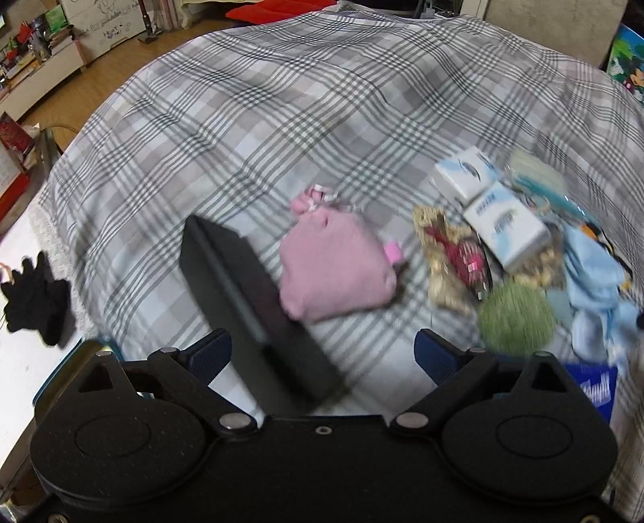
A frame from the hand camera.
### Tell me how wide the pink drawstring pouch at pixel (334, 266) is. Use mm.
91 mm, roughly.

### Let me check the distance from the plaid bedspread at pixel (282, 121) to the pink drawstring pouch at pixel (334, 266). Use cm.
About 20.2 cm.

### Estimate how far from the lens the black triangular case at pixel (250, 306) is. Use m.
It's roughly 0.184 m from the lens.

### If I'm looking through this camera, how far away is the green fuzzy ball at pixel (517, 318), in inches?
7.1 in or so.

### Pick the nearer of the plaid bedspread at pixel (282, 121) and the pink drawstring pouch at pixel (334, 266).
The closer one is the pink drawstring pouch.

